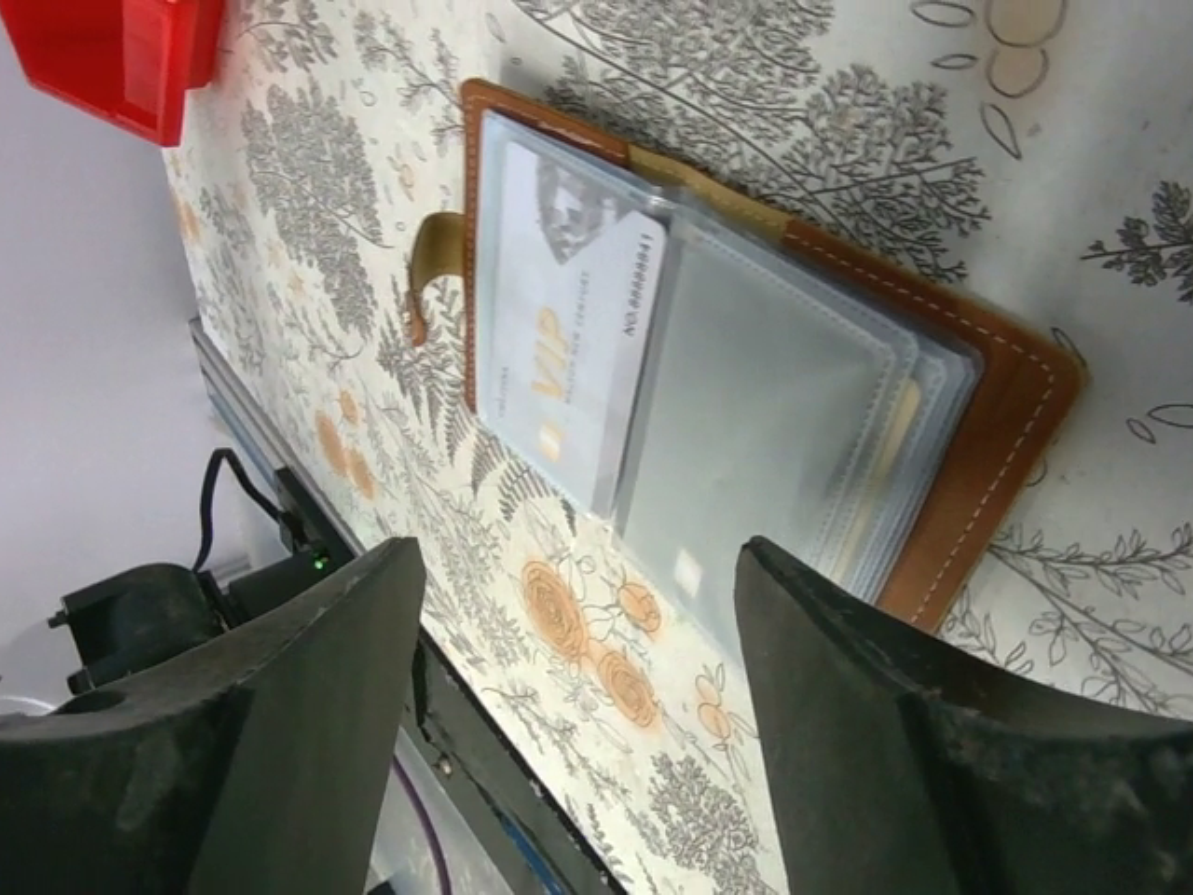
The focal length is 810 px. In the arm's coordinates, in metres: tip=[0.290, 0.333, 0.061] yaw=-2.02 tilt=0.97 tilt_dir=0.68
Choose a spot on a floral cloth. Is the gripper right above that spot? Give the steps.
Floral cloth: pixel (1097, 157)
Spot straight below the gripper: (726, 485)
Offset right in the picture ~ 0.048 m
Offset up in the picture ~ 0.071 m
Picture right, in the arm's axes = (cos(yaw), sin(yaw)) = (cos(-2.02), sin(-2.02)) = (-0.434, -0.901)
Picture up, in the arm's axes = (-sin(yaw), cos(yaw)) = (0.901, -0.434)
Move = offset right * picture right + offset up * picture up = 0.048 * (-0.434, -0.901) + 0.071 * (0.901, -0.434) = (0.043, -0.074) m
Goal = tip + move = (0.290, 0.333) + (0.043, -0.074) = (0.333, 0.259) m
Length of the move = sqrt(0.043**2 + (-0.074)**2) = 0.086 m
Lined up (within 0.02 m)? 0.086 >= 0.02, so no
